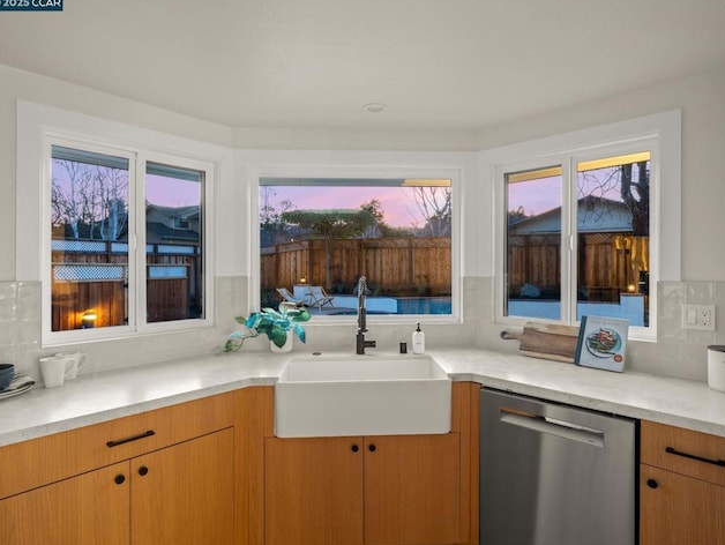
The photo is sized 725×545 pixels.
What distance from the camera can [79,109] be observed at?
2101 mm

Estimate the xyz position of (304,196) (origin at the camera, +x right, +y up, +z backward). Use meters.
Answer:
(-0.37, 0.49, -2.85)

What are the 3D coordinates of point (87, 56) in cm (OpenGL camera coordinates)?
(-111, 88, -179)

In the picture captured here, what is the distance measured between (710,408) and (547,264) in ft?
3.76

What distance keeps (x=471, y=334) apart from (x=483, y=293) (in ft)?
0.89

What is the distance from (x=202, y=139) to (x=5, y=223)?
1.07 m

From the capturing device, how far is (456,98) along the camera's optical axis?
2249 millimetres

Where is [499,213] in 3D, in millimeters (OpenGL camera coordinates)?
(865, 376, -2812)

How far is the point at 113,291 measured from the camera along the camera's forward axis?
2.33 meters

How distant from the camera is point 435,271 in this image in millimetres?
2911

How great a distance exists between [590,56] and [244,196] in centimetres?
194

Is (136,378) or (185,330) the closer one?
(136,378)

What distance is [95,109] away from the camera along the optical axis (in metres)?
2.15

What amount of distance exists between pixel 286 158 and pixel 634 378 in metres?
2.20

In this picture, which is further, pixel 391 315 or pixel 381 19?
pixel 391 315

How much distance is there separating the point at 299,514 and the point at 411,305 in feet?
4.52

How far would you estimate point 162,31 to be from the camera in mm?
1598

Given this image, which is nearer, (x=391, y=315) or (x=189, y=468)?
(x=189, y=468)

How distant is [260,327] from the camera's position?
2571 mm

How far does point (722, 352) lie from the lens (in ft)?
6.06

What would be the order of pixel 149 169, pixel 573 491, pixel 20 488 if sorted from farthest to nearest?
pixel 149 169 > pixel 573 491 > pixel 20 488

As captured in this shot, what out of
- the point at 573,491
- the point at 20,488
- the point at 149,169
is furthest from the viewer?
the point at 149,169

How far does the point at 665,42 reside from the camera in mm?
1699
